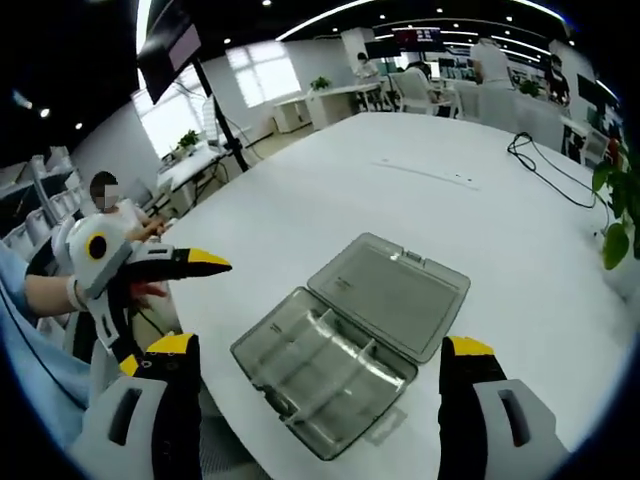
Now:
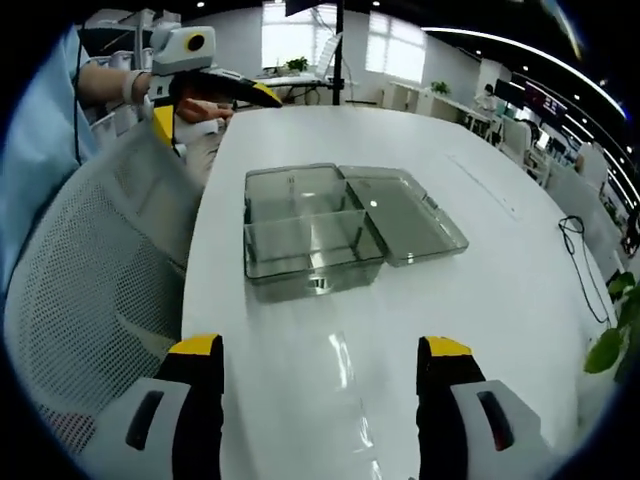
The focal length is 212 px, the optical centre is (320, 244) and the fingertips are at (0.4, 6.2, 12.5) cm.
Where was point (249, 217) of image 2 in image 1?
[281, 405]
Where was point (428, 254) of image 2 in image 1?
[444, 316]
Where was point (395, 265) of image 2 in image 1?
[426, 361]
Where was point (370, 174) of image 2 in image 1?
[338, 266]
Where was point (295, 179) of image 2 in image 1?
[279, 325]
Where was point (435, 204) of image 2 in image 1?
[417, 257]
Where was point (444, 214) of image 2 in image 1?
[432, 263]
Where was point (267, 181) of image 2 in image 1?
[256, 344]
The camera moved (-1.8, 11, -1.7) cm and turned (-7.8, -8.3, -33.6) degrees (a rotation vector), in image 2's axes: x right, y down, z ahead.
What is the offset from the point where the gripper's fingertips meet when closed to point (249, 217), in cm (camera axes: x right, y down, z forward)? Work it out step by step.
Same point in image 1: (281, 405)
Lens distortion: too large to triangulate
Depth by eye ≈ 20.1 cm
Right of the camera ≈ -7.1 cm
Down from the camera ≈ -2.7 cm
Offset = (right, down, depth) − fingertips = (-7.1, -2.7, 20.1) − (0.4, 6.2, 12.5) = (-7.5, -8.9, 7.6) cm
Between the fingers? no
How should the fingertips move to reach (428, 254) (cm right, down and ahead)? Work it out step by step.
Same point in image 1: (444, 316)
Lens distortion: too large to triangulate
Depth by eye ≈ 18.1 cm
Right of the camera ≈ 10.1 cm
Down from the camera ≈ 0.9 cm
Offset = (right, down, depth) − fingertips = (10.1, 0.9, 18.1) − (0.4, 6.2, 12.5) = (9.7, -5.3, 5.6) cm
Between the fingers? no
